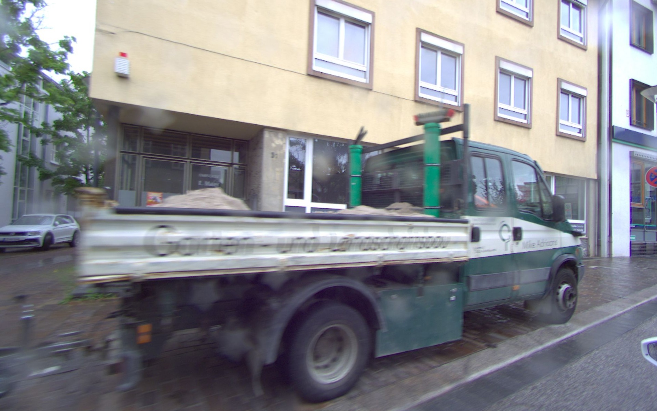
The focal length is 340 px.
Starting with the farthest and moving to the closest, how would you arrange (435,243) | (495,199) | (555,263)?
(555,263), (495,199), (435,243)

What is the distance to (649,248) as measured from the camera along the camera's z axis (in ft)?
45.7

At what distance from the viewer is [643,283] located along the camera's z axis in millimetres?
7100

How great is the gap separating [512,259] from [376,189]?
188 cm

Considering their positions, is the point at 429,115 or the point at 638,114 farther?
the point at 638,114

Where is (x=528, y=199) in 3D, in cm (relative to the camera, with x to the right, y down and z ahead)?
(239, -10, 408)

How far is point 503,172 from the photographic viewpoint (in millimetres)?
4068

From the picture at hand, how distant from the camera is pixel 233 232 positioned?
86.1 inches

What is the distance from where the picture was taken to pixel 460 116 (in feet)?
11.0

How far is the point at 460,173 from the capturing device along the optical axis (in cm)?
341

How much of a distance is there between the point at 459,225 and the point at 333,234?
1486 mm

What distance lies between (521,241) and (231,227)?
11.8ft

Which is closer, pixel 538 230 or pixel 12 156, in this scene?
pixel 538 230

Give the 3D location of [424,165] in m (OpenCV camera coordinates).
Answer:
(0.99, -0.44, 3.59)

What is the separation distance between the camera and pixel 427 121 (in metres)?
3.58

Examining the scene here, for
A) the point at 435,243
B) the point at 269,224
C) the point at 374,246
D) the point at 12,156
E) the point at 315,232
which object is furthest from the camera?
the point at 12,156

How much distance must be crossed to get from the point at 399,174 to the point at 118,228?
3.20 m

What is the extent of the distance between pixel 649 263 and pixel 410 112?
35.3ft

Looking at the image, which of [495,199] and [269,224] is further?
[495,199]

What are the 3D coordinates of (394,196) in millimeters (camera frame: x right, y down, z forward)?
(809, -140, 4282)

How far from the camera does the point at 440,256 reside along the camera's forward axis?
3.19 metres

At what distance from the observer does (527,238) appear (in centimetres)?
422

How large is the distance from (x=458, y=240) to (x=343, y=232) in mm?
1396
